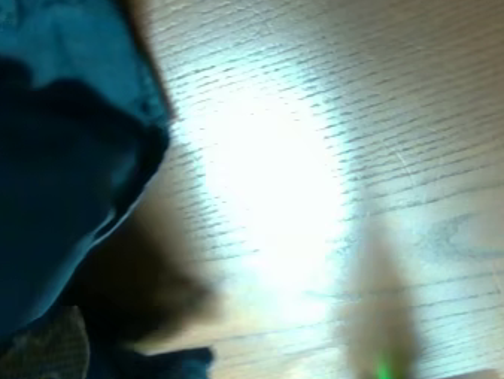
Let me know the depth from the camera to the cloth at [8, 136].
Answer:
roughly 0.240 meters
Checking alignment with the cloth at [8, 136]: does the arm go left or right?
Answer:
left
